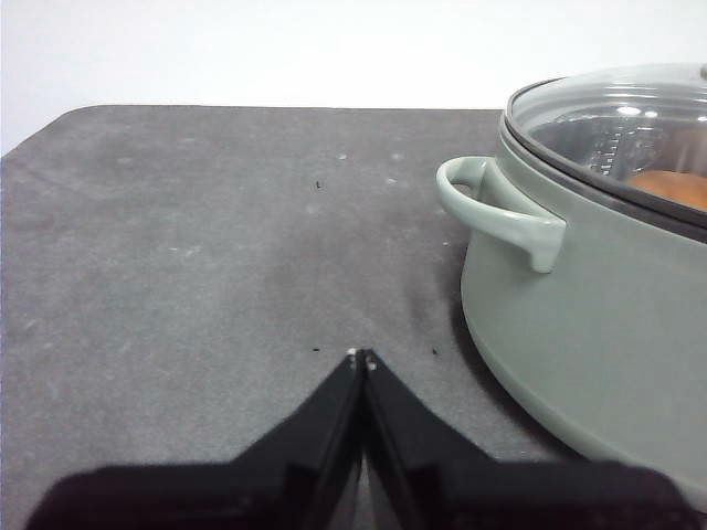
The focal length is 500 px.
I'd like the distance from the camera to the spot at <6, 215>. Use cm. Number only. 43.5
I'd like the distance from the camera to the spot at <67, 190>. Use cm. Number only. 48.2
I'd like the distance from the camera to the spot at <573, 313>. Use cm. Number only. 20.4
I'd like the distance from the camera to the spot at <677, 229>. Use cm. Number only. 16.4
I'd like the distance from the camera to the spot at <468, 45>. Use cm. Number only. 70.1
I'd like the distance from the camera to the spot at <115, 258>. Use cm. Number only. 38.2
